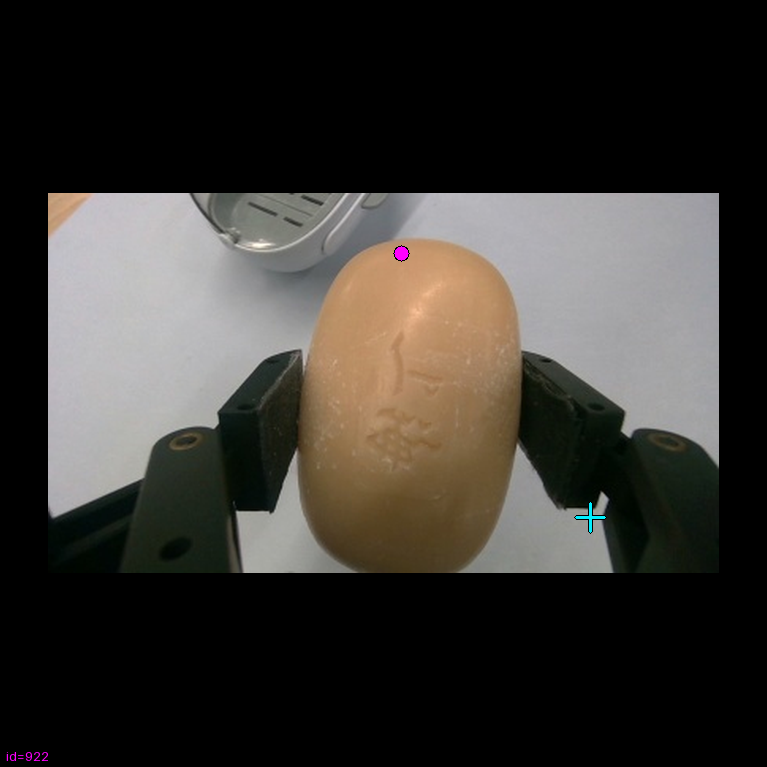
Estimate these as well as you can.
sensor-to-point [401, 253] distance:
0.090 metres
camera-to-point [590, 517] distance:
0.192 metres
